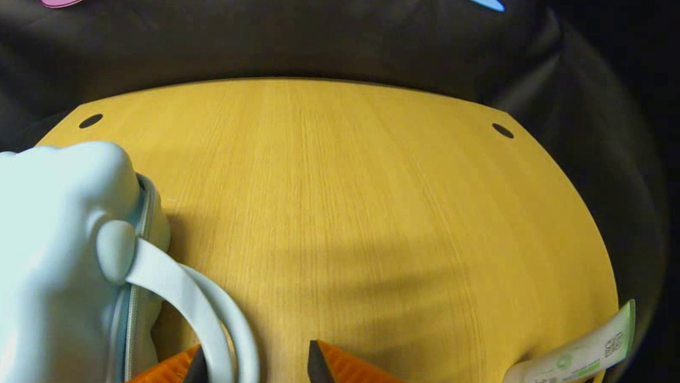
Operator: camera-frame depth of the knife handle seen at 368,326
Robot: can't see any knife handle
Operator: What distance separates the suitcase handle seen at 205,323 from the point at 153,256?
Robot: around 5 cm
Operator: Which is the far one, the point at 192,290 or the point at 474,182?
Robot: the point at 474,182
